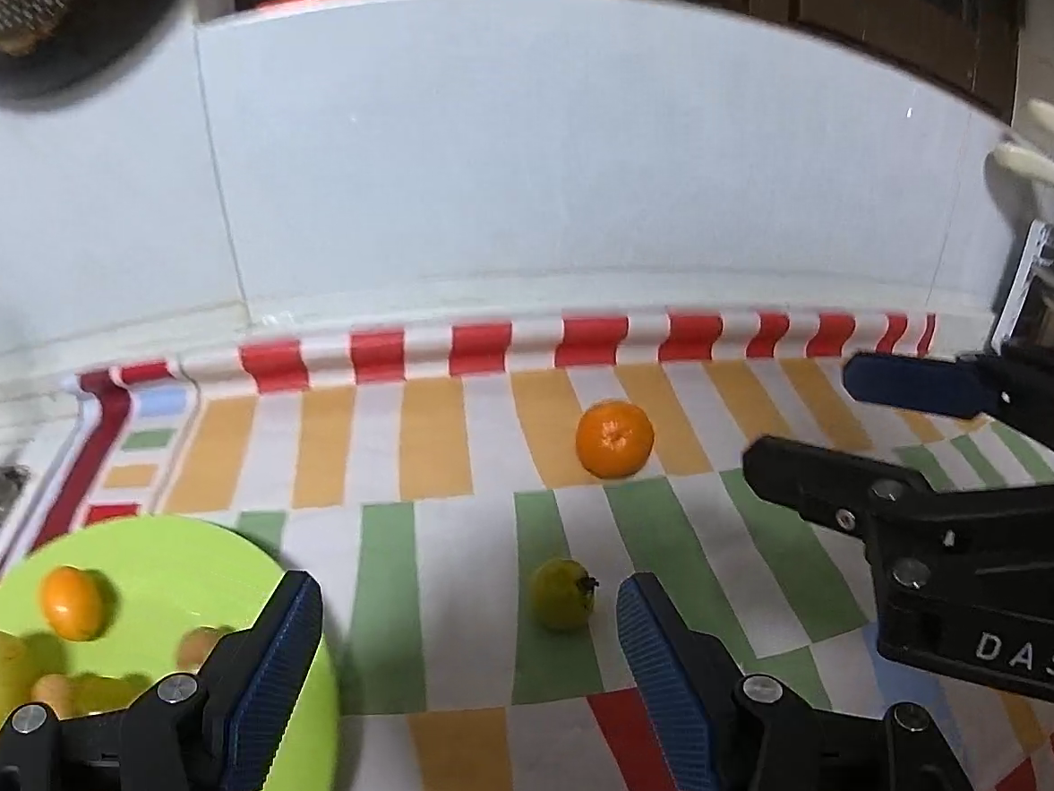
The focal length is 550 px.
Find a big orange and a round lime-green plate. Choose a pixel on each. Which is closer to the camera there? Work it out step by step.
Big orange: pixel (612, 434), depth: about 27.2 cm
Round lime-green plate: pixel (174, 576), depth: about 22.9 cm
Comparison: 22.9 < 27.2
Answer: round lime-green plate
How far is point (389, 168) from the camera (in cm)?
29.5
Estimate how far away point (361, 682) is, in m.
0.204
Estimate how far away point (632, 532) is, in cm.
25.9
